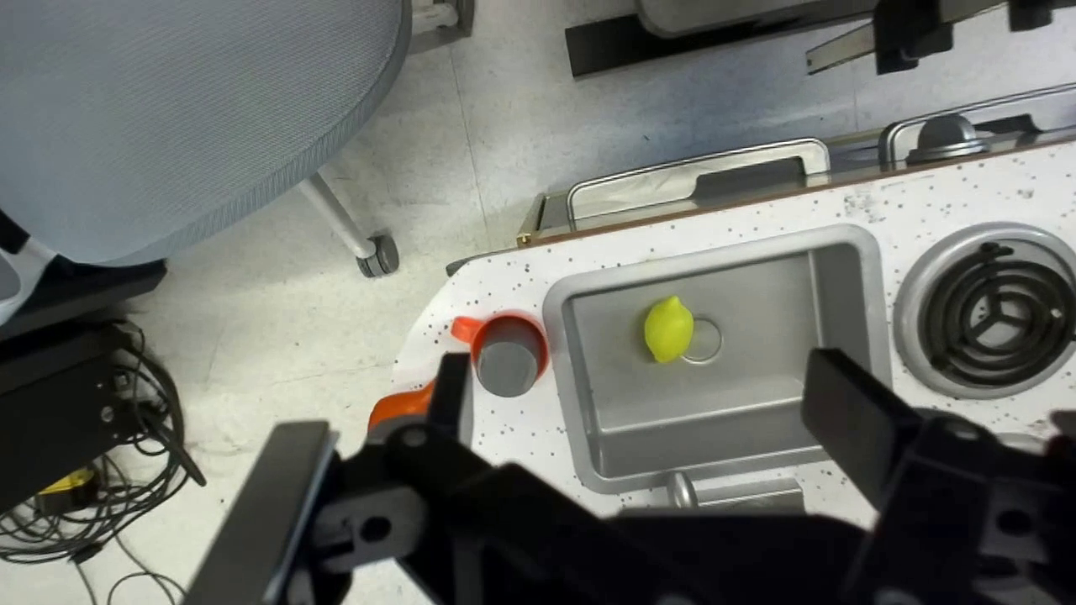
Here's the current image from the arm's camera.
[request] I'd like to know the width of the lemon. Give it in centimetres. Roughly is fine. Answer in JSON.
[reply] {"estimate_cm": 4}
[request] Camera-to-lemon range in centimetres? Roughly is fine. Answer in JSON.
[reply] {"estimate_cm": 51}
